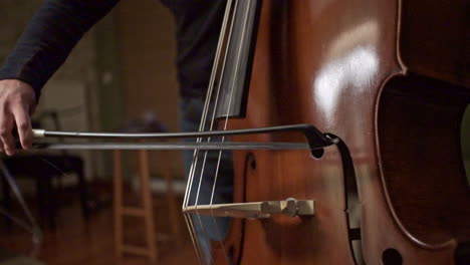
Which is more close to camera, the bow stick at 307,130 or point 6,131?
bow stick at 307,130
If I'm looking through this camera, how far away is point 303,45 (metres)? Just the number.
1.43
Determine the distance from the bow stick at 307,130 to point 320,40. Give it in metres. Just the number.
0.28
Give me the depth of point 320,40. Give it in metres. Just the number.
1.40
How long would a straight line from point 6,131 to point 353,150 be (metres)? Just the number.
0.82
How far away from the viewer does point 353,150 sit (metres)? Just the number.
1.31
